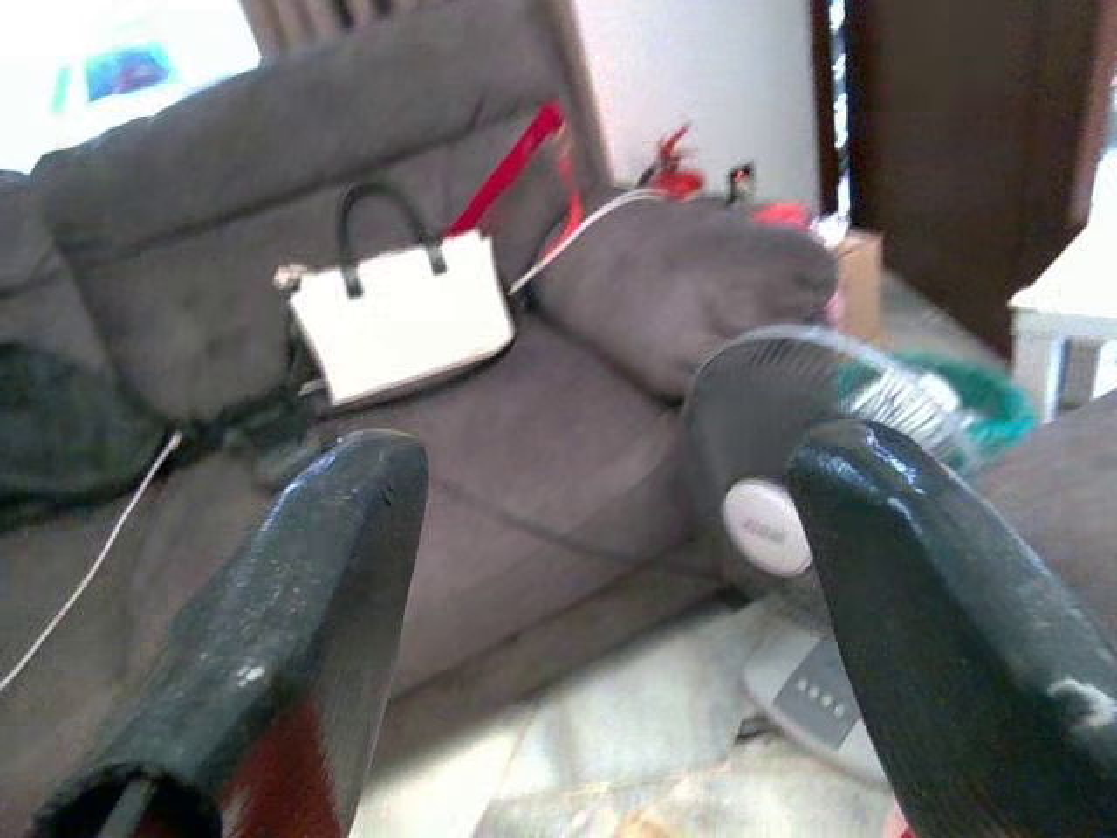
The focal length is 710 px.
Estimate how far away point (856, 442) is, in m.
0.091
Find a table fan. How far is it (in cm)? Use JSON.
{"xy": [786, 379], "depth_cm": 67.2}
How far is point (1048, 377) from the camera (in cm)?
103.2
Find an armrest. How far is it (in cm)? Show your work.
Pixel: (660, 283)
Opposite edges: (584, 341), (779, 228)
Size in the image = sqrt((779 - 584)**2 + (341 - 228)**2) = 225 px
Actual size ~ 29.8 cm
Distance from the camera = focal length * actual size / size in the image = 710 * 29.8 / 225 = 94.0 cm
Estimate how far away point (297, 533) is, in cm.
6.9
